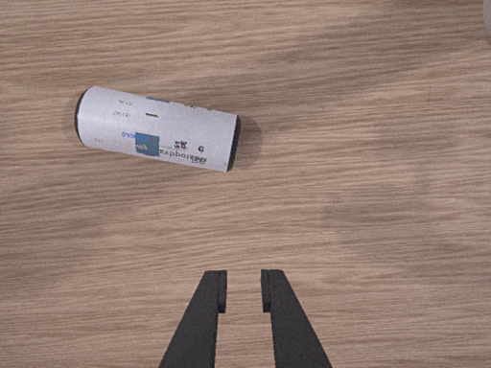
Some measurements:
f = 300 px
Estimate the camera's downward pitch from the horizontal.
around 70°
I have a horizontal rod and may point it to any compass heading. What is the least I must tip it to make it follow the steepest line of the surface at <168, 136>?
around 4°
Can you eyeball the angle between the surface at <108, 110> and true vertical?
around 61°
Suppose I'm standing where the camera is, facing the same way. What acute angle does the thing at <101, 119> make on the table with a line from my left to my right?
around 11°
